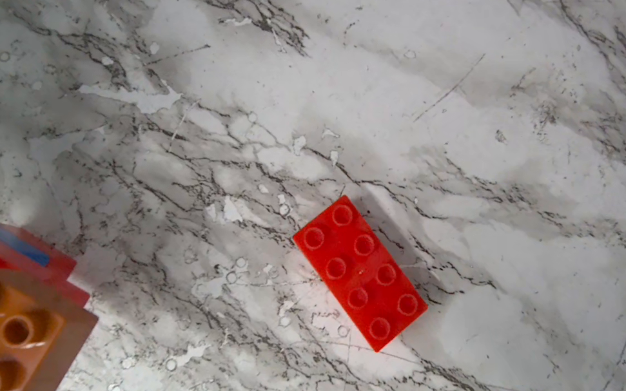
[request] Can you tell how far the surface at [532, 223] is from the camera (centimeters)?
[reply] 21.7 centimeters
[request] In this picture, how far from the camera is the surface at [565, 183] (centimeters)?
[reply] 22.1 centimeters
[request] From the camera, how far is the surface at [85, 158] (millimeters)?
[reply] 242 millimeters
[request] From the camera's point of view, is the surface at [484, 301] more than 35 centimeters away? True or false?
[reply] false
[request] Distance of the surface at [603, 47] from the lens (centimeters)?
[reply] 23.8 centimeters
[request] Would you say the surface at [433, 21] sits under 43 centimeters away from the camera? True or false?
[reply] true
